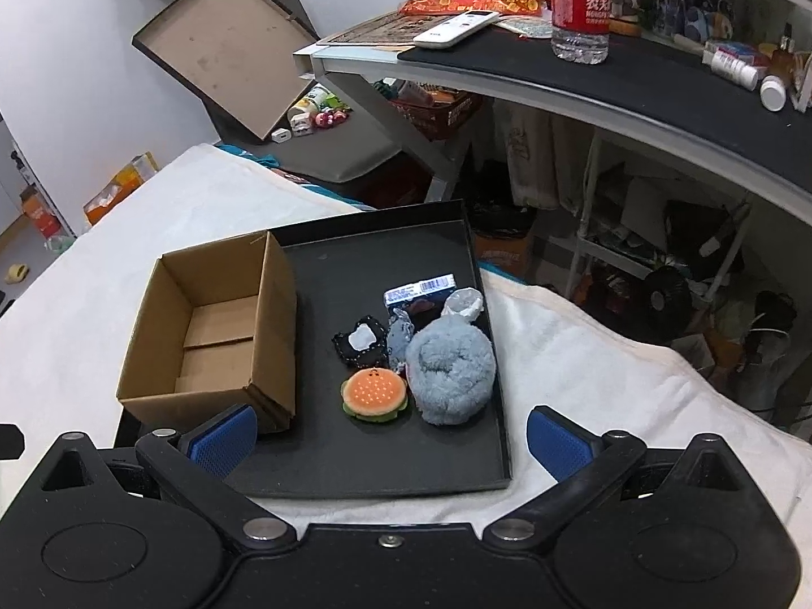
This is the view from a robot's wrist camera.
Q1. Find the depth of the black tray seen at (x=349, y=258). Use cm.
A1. About 51.7 cm.

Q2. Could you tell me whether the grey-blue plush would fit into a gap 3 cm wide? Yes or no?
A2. No

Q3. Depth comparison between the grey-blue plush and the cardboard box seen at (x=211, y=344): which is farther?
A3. The cardboard box is more distant.

